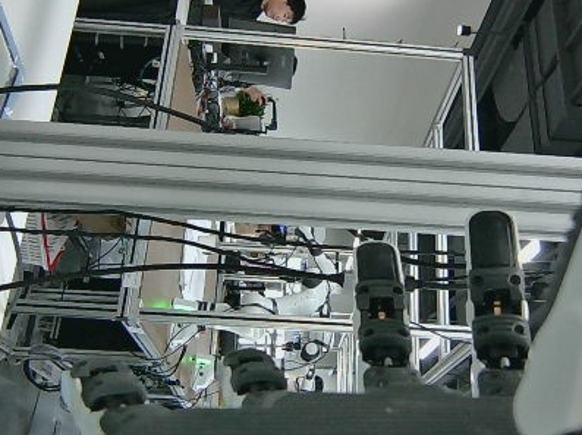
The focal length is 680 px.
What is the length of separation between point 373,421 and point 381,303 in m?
0.172

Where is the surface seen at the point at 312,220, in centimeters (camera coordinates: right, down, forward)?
(1.6, 0.2, 48.5)

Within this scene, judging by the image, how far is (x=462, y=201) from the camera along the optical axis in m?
0.482

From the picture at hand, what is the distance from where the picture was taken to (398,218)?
1.573ft

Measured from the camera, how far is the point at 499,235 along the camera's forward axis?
10.23 inches

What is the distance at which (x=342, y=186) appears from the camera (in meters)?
0.480

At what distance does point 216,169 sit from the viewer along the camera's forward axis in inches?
19.00

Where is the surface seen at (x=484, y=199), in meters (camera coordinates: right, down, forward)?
(0.139, -0.013, 0.481)

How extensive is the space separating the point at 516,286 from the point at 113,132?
1.081 ft

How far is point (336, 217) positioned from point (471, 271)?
0.225 m

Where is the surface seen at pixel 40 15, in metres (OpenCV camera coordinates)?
(-0.425, -0.344, 1.168)

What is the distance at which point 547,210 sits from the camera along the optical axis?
0.483 meters

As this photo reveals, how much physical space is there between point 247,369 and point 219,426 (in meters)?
0.139

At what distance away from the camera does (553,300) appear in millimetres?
115

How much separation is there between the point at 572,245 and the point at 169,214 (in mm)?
389

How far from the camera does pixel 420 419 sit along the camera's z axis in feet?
0.360

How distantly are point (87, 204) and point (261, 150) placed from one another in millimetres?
126

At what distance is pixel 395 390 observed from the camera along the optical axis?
141mm
